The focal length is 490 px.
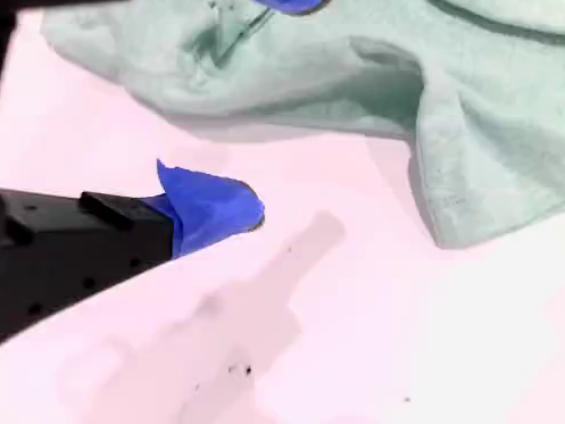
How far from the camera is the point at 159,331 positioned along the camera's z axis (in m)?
0.214

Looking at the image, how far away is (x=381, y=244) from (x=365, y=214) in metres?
0.015

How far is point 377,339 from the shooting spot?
0.178 metres

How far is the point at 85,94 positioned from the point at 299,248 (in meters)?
0.145

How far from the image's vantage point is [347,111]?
0.201 meters

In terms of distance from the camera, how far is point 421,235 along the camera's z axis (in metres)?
0.180

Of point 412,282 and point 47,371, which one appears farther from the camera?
point 47,371

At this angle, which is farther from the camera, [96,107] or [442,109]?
[96,107]

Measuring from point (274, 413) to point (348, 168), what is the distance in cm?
10.8

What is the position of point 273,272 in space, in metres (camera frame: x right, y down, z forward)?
(-0.004, 0.027, 0.200)

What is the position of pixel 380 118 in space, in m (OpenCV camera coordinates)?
(0.039, -0.041, 0.195)

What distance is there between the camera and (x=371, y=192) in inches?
7.50

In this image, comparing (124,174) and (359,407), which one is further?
(124,174)

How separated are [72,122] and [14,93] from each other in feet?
0.147

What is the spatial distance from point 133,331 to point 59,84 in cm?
14.5

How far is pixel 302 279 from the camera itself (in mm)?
195

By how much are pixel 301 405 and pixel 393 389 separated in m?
0.036

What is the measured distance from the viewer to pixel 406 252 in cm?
18.1

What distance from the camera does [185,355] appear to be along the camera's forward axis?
8.15 inches

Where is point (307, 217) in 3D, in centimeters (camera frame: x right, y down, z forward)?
(1.0, 0.3, 19.9)

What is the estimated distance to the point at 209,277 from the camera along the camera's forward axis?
21.0 cm
